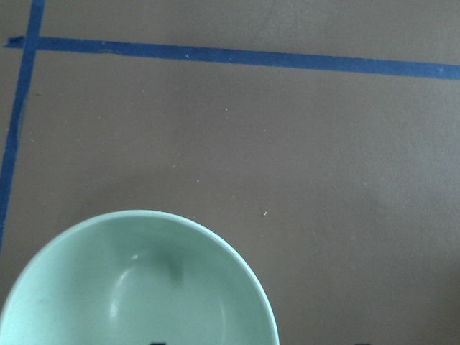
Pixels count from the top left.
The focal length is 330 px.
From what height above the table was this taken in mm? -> 217 mm
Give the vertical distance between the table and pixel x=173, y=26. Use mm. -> 0 mm
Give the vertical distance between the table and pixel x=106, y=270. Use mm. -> 16 mm
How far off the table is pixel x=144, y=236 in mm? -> 19 mm
